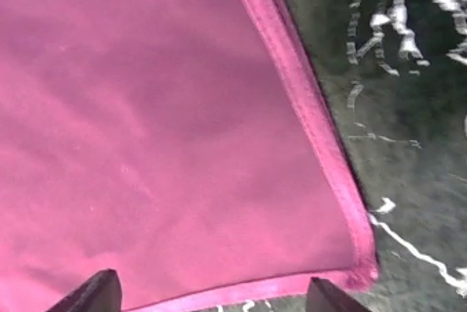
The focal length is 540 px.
Input: find the forward offset of the cloth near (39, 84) from the fingertips along the gripper's pointing direction
Reply in plain English.
Output: 0.093 m in the pointing direction.
Input: How far do I shift left or right to line up with the cloth? Reply in plain English.
Output: 0.066 m to the left or so.
